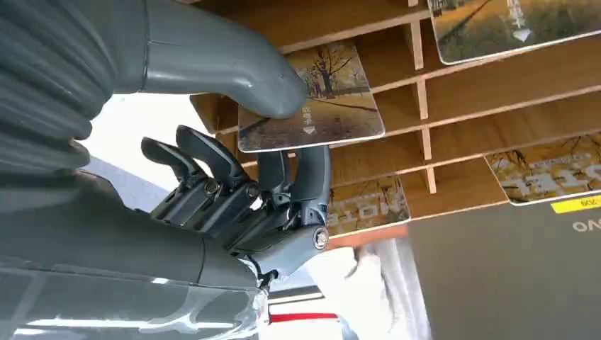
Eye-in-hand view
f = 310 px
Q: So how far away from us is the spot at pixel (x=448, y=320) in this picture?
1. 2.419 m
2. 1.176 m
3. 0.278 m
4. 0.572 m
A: 3
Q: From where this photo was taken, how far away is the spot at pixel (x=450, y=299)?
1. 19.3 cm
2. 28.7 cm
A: 2
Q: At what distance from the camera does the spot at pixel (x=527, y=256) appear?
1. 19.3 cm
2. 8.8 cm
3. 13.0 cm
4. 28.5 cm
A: 4
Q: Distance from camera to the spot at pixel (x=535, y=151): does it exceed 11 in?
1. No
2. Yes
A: 1
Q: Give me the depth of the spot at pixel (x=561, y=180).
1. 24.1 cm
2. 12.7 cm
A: 2
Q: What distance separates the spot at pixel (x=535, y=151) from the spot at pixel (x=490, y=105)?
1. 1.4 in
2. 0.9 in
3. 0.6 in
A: 1
